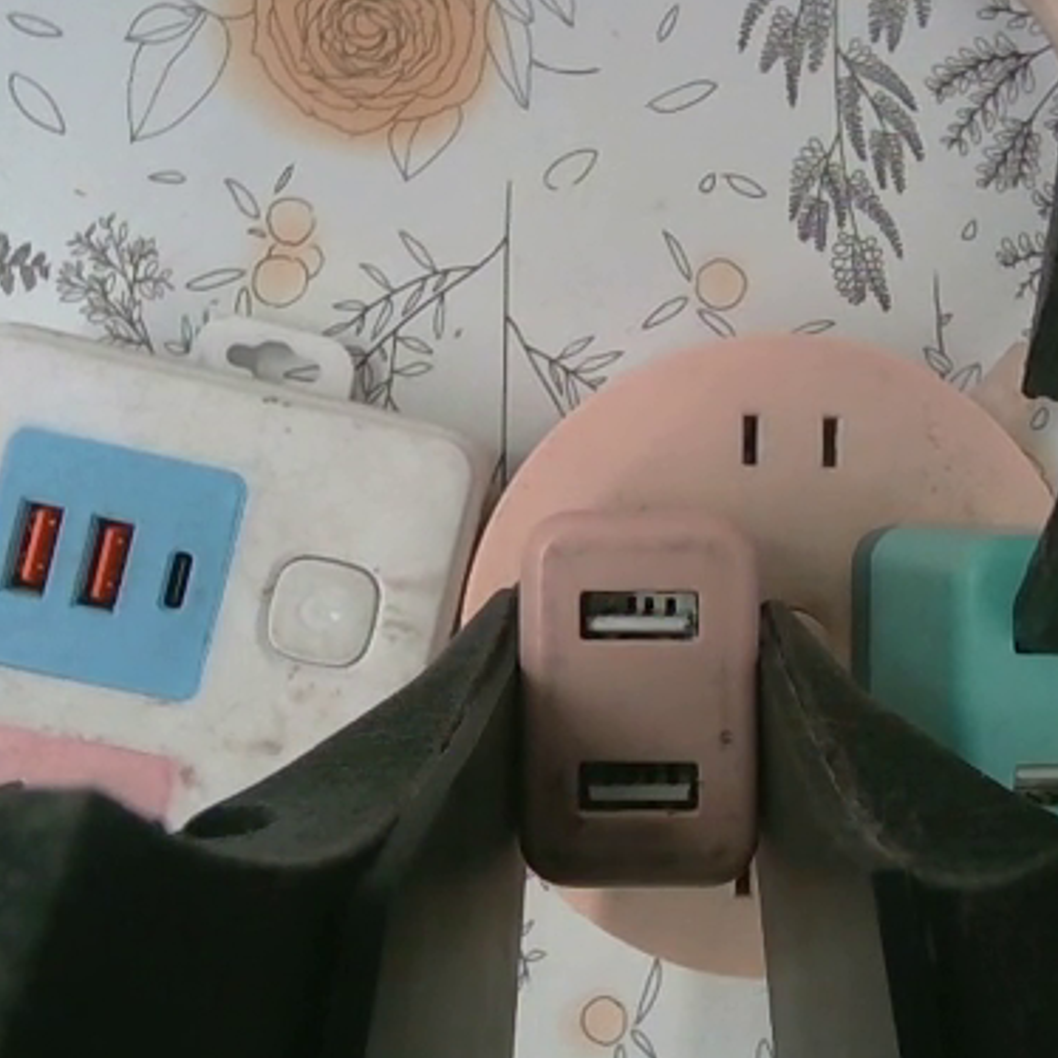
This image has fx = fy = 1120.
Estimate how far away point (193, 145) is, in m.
0.191
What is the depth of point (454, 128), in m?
0.197
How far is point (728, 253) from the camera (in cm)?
20.3
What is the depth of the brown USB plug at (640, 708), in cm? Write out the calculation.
Real size ≈ 3.9 cm
Edges: (640, 513), (640, 884)
Size in the image = 884 − 513 = 371 px
Depth = focal length × real size / size in the image = 1120 × 3.9 / 371 = 11.8 cm
